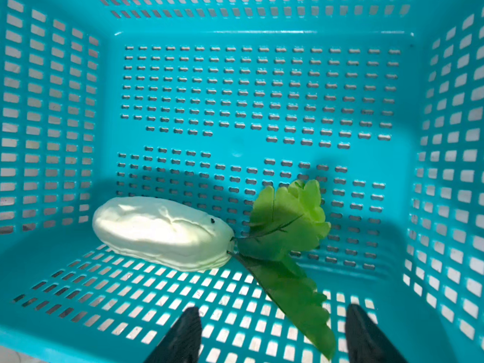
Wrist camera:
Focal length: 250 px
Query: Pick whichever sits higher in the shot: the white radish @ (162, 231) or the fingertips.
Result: the white radish @ (162, 231)
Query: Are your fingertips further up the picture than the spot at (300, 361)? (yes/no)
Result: yes
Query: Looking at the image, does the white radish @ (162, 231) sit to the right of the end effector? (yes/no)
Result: no
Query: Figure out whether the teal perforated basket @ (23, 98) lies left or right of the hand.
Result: left
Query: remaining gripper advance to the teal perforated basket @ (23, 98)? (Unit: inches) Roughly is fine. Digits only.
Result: 6
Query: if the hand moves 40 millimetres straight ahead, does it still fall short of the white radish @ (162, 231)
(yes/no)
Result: yes
